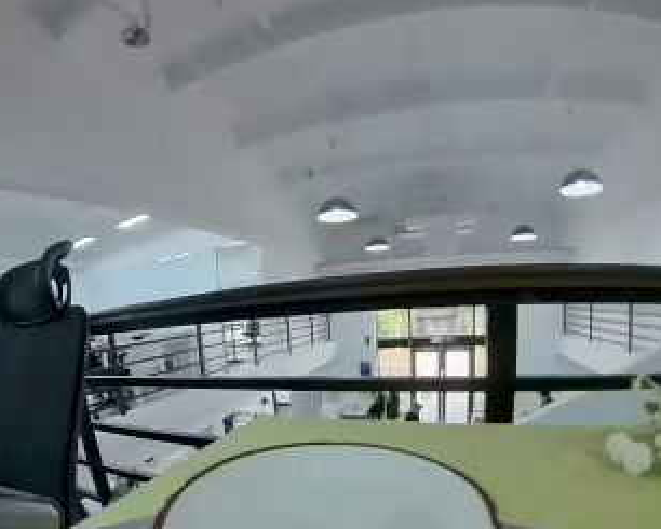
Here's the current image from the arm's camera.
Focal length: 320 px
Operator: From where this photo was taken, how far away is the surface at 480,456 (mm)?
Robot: 339 mm
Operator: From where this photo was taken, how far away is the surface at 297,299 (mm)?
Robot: 698 mm
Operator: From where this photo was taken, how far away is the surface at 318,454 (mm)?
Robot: 90 mm
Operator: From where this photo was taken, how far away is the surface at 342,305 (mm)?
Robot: 672 mm
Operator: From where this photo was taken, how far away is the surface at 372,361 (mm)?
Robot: 6621 mm
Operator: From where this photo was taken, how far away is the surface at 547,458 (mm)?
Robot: 309 mm
